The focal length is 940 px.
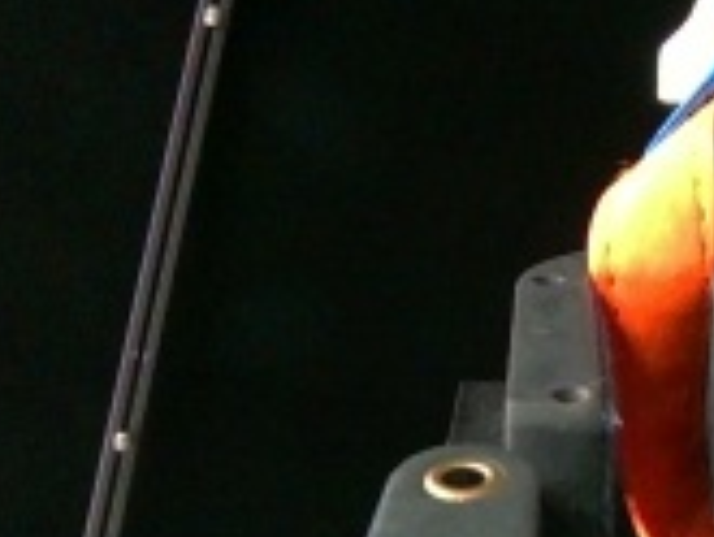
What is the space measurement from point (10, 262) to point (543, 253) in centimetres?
68.4

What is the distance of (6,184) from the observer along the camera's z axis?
121.0 centimetres

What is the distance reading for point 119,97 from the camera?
4.028ft

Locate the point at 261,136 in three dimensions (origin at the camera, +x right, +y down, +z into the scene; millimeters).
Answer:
(-114, -171, 1272)

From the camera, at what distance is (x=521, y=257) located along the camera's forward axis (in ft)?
4.46

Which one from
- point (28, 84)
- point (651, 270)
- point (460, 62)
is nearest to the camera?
point (651, 270)

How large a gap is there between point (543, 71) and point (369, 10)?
0.26 m

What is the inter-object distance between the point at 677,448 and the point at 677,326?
0.01 m

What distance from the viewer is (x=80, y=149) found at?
1.22m

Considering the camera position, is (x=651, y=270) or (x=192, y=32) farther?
(x=192, y=32)

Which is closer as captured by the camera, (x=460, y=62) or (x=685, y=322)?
(x=685, y=322)

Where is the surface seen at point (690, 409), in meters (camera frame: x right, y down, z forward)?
(0.038, 0.016, 0.104)

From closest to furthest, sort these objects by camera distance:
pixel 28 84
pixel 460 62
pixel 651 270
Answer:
pixel 651 270 < pixel 28 84 < pixel 460 62

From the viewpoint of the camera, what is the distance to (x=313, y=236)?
129.2 centimetres

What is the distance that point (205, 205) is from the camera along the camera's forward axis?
1.26 metres

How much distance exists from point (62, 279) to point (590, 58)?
0.78 meters

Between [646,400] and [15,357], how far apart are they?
3.919 ft

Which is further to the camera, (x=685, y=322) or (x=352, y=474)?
(x=352, y=474)

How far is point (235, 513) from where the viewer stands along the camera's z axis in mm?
1275

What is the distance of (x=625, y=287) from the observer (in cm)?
10.3

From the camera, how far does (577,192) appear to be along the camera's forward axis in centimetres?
137.3

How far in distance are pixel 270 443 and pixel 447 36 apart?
1.987 ft

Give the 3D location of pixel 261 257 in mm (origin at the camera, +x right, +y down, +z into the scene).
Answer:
(-114, -14, 1276)
